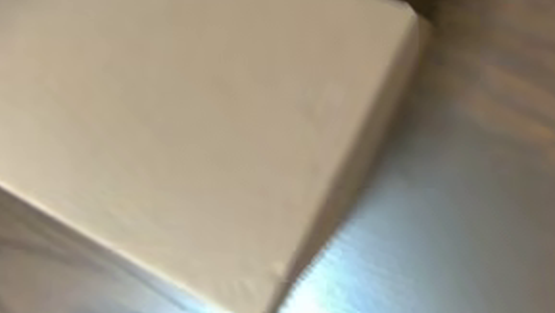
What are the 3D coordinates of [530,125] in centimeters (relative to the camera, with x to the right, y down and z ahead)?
(13.1, -1.6, 31.9)

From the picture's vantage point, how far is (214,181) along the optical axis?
264 millimetres

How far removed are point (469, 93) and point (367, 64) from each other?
0.110 meters

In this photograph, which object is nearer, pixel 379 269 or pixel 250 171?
pixel 250 171

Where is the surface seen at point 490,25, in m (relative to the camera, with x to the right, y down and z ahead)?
(0.110, -0.067, 0.318)

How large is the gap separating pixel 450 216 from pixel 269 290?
131 millimetres

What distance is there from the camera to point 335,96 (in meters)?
0.244

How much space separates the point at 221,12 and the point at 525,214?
19.2 cm

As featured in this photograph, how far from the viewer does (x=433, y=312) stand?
0.351m

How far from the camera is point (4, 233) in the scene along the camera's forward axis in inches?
17.26

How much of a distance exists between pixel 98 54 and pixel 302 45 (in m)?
0.092

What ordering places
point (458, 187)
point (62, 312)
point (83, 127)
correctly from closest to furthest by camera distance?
1. point (83, 127)
2. point (458, 187)
3. point (62, 312)

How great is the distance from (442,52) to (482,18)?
0.086ft

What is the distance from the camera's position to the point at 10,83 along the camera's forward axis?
0.941ft

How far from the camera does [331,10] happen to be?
0.241 m

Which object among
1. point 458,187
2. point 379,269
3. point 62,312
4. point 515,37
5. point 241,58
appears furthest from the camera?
point 62,312

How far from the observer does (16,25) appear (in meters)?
0.283

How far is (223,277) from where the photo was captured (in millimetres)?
258

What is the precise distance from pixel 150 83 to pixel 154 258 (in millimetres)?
74

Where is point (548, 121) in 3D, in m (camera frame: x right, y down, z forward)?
(0.139, -0.018, 0.316)

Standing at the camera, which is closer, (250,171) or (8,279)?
(250,171)

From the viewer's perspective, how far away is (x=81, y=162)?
11.04 inches

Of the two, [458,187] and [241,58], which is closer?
[241,58]
